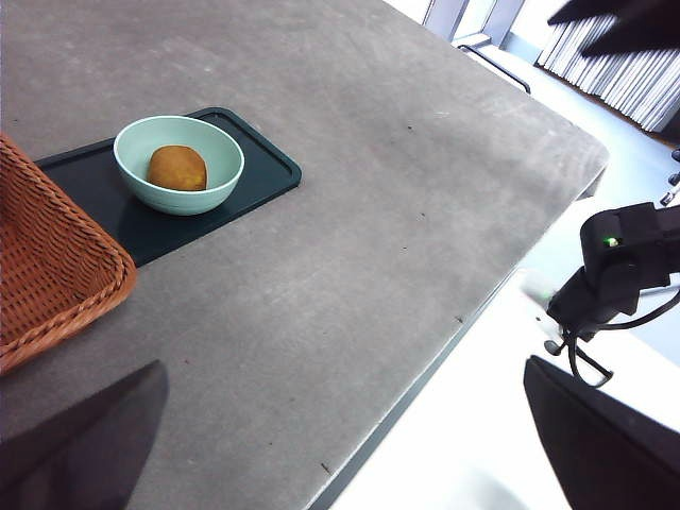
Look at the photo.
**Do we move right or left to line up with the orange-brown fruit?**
For alignment with the orange-brown fruit, the direction of travel is left.

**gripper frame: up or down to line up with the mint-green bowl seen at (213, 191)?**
In the end effector's frame, the vertical direction toward the mint-green bowl seen at (213, 191) is down.

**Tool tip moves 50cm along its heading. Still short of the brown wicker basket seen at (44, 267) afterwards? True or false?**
false

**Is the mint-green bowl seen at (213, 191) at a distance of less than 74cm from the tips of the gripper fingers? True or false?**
true

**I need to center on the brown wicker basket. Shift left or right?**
To bring the tool in line with the brown wicker basket, nudge it left.

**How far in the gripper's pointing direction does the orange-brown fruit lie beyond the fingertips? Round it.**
The along-axis distance from the fingertips to the orange-brown fruit works out to 37cm.

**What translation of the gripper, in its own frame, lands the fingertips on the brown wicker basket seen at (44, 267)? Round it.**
Using the gripper's own axes, the move from the fingertips to the brown wicker basket seen at (44, 267) is 26cm to the left, 8cm down and 27cm forward.

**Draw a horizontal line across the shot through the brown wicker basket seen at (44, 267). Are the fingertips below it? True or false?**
True.

